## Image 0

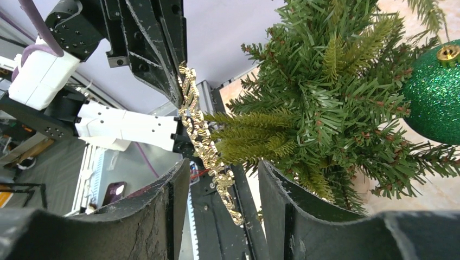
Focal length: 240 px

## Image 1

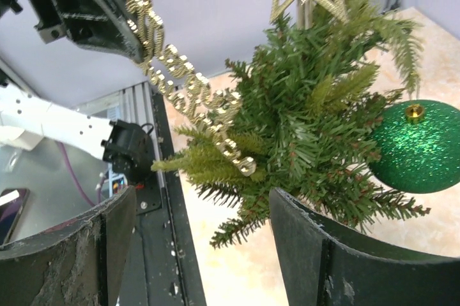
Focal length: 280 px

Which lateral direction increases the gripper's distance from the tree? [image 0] Left.
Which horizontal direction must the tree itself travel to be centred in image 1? Left.
